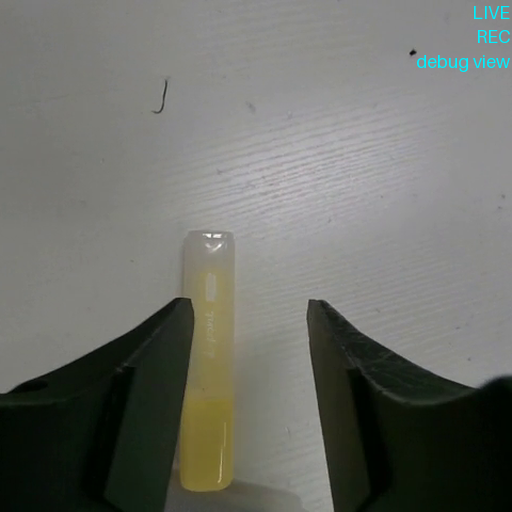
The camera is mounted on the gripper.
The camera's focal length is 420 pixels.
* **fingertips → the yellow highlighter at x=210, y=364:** 2 inches.
